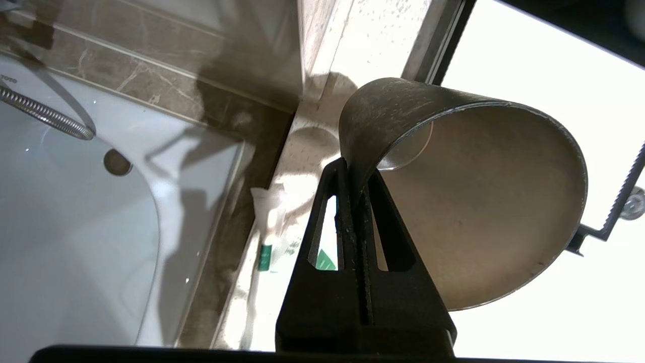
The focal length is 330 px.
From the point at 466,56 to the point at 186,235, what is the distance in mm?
518

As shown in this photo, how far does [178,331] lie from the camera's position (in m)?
0.593

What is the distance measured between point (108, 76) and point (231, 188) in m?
0.285

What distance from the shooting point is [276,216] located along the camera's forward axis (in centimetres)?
32.8

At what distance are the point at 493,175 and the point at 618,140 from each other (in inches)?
9.38

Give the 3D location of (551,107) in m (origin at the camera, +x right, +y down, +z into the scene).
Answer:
(0.205, -0.071, 0.291)

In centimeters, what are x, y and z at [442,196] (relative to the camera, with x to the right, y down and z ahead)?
(6.6, 0.6, 18.0)

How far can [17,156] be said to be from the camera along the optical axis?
0.884 metres

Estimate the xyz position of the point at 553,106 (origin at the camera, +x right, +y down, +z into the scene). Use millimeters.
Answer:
(207, -72, 291)

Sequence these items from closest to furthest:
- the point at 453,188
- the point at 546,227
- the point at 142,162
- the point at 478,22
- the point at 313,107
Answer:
1. the point at 546,227
2. the point at 453,188
3. the point at 478,22
4. the point at 313,107
5. the point at 142,162

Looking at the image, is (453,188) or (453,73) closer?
(453,188)

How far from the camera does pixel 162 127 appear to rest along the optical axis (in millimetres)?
558

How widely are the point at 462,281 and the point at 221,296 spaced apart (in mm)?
548

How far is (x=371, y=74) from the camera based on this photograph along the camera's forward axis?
0.343 m

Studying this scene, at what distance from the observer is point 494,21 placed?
0.279 meters

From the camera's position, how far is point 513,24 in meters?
0.280

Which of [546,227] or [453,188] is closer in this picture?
[546,227]

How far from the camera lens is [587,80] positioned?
11.41 inches

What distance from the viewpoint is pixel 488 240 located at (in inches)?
6.16

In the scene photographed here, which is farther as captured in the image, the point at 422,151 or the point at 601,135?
the point at 601,135

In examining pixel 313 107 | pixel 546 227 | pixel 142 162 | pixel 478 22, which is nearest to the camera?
pixel 546 227

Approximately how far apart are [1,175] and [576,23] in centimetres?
124.3

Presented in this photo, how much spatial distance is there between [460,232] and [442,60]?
179 mm
